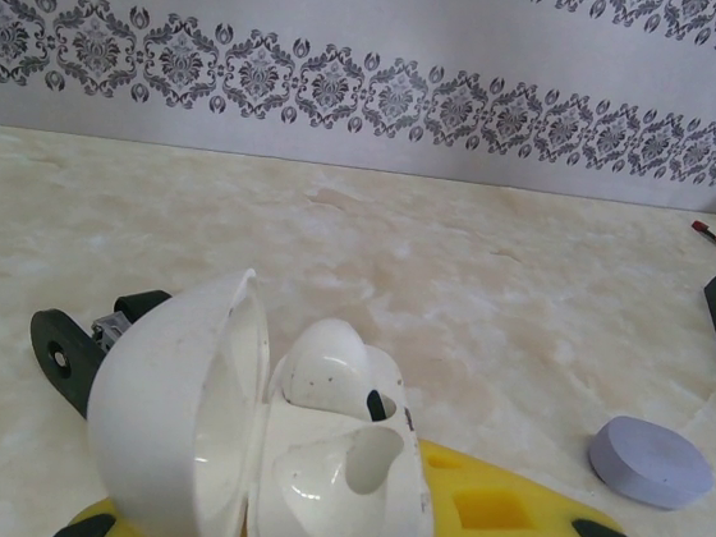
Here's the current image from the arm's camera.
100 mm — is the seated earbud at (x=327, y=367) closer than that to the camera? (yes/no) yes
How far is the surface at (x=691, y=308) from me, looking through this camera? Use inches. 17.5 in
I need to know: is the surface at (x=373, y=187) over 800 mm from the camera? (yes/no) no
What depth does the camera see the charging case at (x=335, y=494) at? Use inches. 2.3 in
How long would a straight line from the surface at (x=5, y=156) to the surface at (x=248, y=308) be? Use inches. 15.1 in
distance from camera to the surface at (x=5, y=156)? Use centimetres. 35.8 cm
